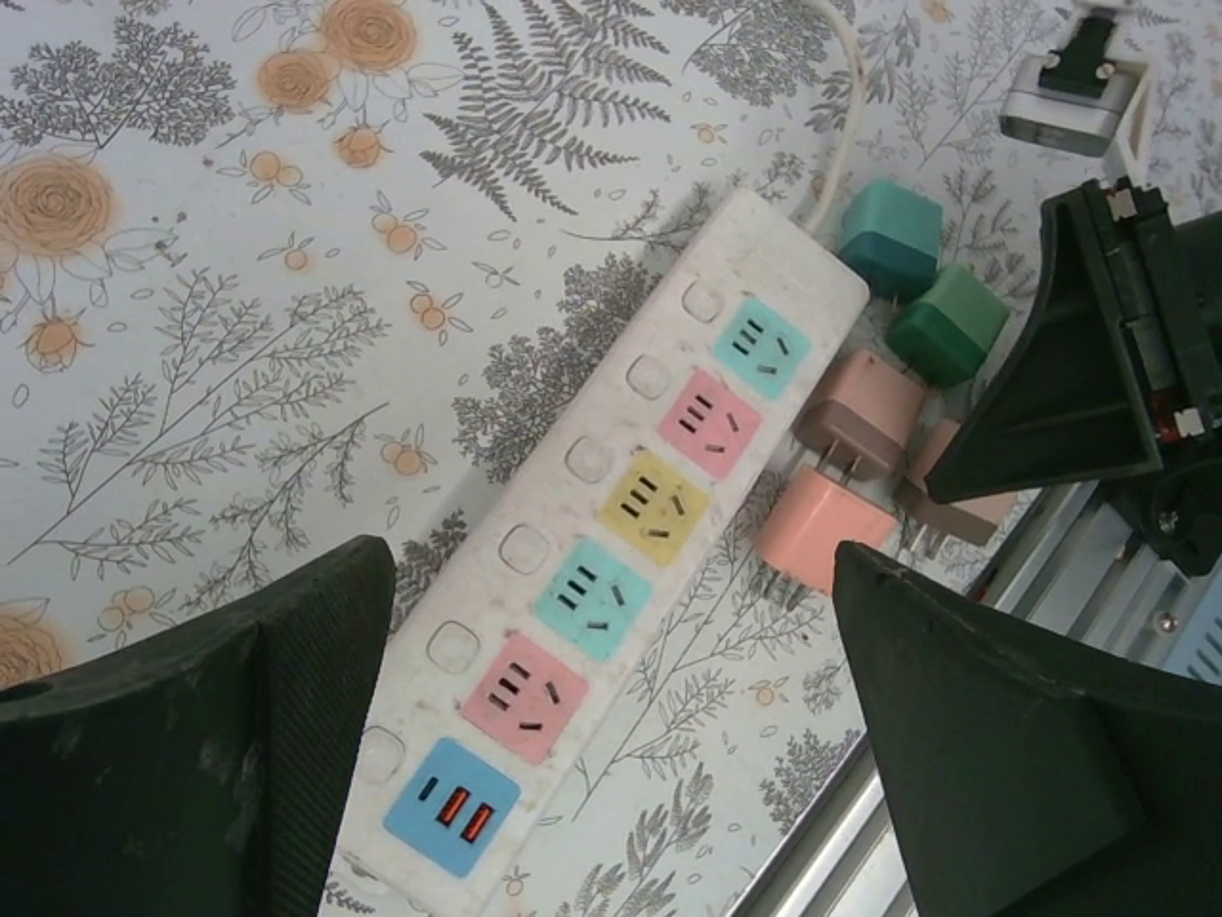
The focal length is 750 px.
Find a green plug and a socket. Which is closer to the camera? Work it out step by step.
Green plug: at (944, 333), depth: about 34.2 cm
Socket: at (592, 602), depth: about 27.4 cm
Depths: 27.4 < 34.2
Closer to the camera: socket
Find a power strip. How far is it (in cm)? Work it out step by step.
Position in the image: (506, 667)
Opposite edges: (373, 873), (790, 221)
Apparent span = sqrt((790 - 373)^2 + (873 - 221)^2) = 774 px
Actual span: about 29.7 cm
Depth = focal length * actual span / apparent span = 750 * 29.7 / 774 = 28.8 cm
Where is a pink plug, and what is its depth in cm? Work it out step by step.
Position in the image: (863, 409)
Opposite edges: (837, 462), (893, 369)
Apparent span = sqrt((893 - 837)^2 + (462 - 369)^2) = 109 px
Actual span: about 4.8 cm
Depth = focal length * actual span / apparent span = 750 * 4.8 / 109 = 33.0 cm
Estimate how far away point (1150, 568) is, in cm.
37.9
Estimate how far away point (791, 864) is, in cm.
30.6
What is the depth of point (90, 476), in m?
0.267
